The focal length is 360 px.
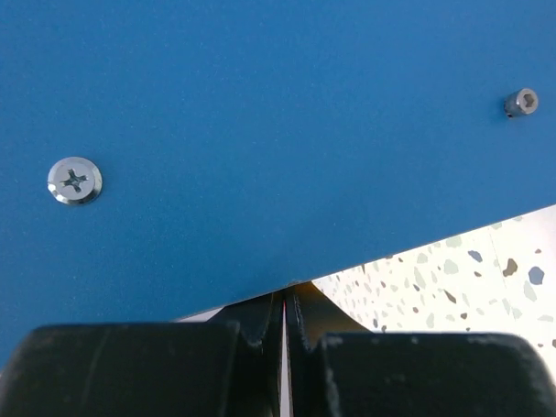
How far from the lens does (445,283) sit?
0.37 m

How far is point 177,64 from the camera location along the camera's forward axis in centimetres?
9.4

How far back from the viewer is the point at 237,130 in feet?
0.32

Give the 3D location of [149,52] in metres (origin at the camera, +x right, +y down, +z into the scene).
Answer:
(-0.032, -0.039, 0.093)

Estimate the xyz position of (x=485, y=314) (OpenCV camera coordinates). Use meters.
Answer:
(0.192, 0.098, 0.323)

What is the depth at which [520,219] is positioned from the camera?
0.27 metres

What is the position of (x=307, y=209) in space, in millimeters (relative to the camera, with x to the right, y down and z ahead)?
(8, 0, 101)

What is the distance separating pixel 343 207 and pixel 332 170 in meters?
0.01

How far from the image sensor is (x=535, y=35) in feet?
0.37

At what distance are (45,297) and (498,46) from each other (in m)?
0.15

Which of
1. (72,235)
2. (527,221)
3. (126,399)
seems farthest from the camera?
(527,221)

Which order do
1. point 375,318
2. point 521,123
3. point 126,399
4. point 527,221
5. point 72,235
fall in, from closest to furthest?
point 126,399 < point 72,235 < point 521,123 < point 527,221 < point 375,318

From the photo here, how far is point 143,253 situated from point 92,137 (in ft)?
0.10

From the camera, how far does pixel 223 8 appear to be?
0.10 metres

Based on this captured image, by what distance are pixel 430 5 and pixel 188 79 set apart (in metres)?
0.07

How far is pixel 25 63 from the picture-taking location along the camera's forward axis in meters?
0.09

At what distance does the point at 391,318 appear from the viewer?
0.48m

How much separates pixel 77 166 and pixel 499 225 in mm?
307

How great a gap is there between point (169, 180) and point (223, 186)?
0.046 feet

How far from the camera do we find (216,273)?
9.7 cm

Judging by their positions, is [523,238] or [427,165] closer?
[427,165]

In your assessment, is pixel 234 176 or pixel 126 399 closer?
pixel 126 399

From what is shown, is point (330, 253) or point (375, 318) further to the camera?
point (375, 318)
